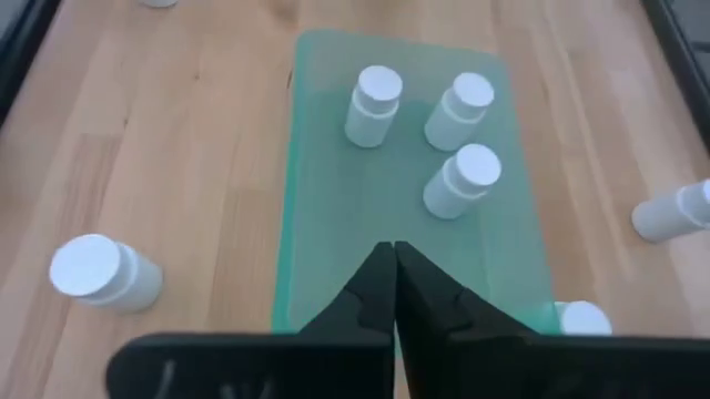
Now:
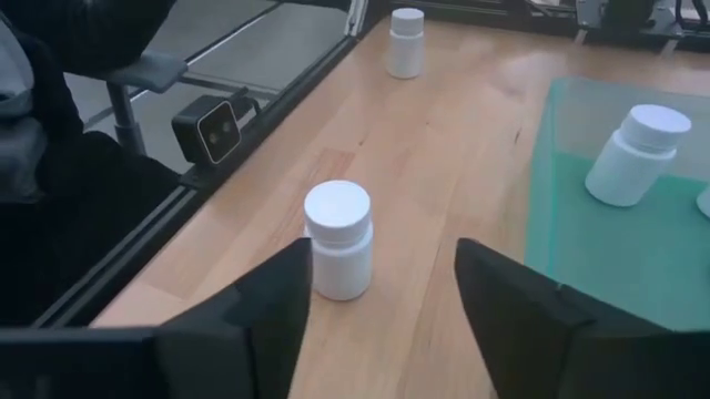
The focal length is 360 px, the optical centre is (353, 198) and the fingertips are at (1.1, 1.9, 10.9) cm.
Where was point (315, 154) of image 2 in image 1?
[74, 145]
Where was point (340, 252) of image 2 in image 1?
[111, 298]
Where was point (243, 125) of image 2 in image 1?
out of view
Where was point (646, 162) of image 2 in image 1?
[377, 119]
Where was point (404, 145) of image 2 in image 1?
[176, 110]
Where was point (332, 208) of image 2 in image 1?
[84, 274]
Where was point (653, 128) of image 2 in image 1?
[375, 95]
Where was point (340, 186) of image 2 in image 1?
[89, 244]
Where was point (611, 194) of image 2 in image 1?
[362, 140]
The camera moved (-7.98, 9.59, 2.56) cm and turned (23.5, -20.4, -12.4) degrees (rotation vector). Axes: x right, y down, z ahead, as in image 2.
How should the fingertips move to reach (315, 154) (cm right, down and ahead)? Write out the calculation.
Same point in image 1: (74, 145)
Lens distortion: small
Without the rotation = (74, 145) rotated by (-23.5, 20.4, 12.4) degrees = (240, 255)
Parallax in y = 255 − 154 = 101 px
Pixels from centre = 255 − 198 = 57 px
Depth = (focal length × move down − pixels from centre × move ahead) ÷ parallax = (360 × 9.59 − 57 × 2.56) ÷ 101 = (3452.4 − 145.92) ÷ 101 = 3306.48 ÷ 101 = 32.7 cm
Right of the camera = (x − centre x) × depth ÷ focal length = (315 − 353) × 32.7 ÷ 360 = -3.5 cm
Down from the camera = (y − centre y) × depth ÷ focal length = (154 − 198) × 32.7 ÷ 360 = -4.0 cm
From the fingertips = (right, down, depth) − fingertips = (-3.5, -4.0, 32.7) − (1.1, 1.9, 10.9) = (-4.6, -5.9, 21.8) cm
Would closing now pinch that exact spot? no
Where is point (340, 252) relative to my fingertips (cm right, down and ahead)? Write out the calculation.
Same point in image 1: (111, 298)
Lens distortion: small
Without the rotation = (111, 298) rotated by (-23.5, 20.4, 12.4) degrees = (211, 405)
Parallax in y = 405 − 252 = 153 px
Pixels from centre = 405 − 198 = 207 px
Depth = (focal length × move down − pixels from centre × move ahead) ÷ parallax = (360 × 9.59 − 207 × 2.56) ÷ 153 = (3452.4 − 529.92) ÷ 153 = 2922.48 ÷ 153 = 19.1 cm
Right of the camera = (x − centre x) × depth ÷ focal length = (340 − 353) × 19.1 ÷ 360 = -0.7 cm
Down from the camera = (y − centre y) × depth ÷ focal length = (252 − 198) × 19.1 ÷ 360 = 2.9 cm
From the fingertips = (right, down, depth) − fingertips = (-0.7, 2.9, 19.1) − (1.1, 1.9, 10.9) = (-1.8, 1.0, 8.2) cm
Would closing now pinch that exact spot? no
